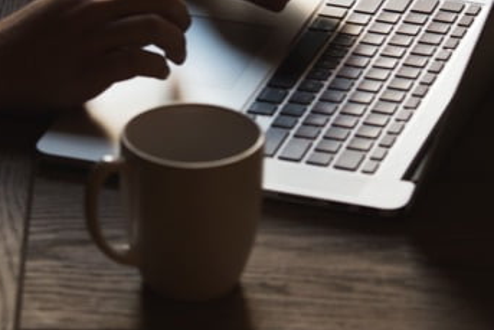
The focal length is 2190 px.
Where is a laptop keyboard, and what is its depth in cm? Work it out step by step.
Location: (357, 75)
Edge pixels: (271, 156), (455, 0)
Apparent size = √((455 - 271)² + (156 - 0)²) = 241 px
Real size ≈ 17.0 cm
Distance from the camera = focal length · real size / apparent size = 2190 · 17.0 / 241 = 154.5 cm
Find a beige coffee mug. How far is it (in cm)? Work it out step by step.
Location: (185, 198)
Edge pixels: (176, 297), (193, 104)
Apparent size = √((193 - 176)² + (297 - 104)²) = 194 px
Real size ≈ 11.6 cm
Distance from the camera = focal length · real size / apparent size = 2190 · 11.6 / 194 = 130.9 cm
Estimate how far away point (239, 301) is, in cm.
134.0
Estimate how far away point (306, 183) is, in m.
1.42
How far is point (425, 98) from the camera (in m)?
1.51
